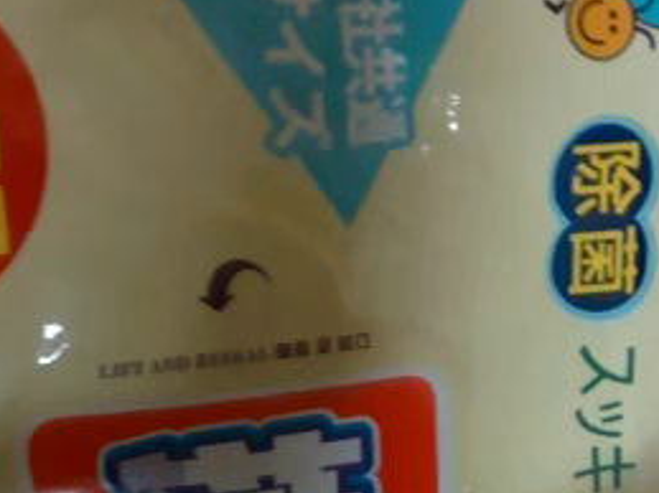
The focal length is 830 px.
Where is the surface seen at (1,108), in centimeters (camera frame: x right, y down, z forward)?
(-3.1, -1.3, 7.6)

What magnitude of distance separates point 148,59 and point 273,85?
0.012m

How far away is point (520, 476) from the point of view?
0.303 ft

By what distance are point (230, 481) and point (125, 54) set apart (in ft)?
0.144

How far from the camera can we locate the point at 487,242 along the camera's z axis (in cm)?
8.9

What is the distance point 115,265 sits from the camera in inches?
3.13

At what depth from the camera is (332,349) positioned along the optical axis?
8.5cm

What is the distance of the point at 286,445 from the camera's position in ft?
0.278

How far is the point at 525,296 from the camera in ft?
0.296

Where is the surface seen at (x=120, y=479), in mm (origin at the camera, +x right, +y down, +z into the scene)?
(-21, 24, 82)

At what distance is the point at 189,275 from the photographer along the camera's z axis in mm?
81

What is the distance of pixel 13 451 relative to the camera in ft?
0.260

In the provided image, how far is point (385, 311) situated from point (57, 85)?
0.039 meters

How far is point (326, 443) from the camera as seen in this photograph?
0.282 ft

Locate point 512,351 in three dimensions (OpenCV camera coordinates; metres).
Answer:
(0.019, 0.011, 0.091)

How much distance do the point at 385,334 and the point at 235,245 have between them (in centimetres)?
1.8
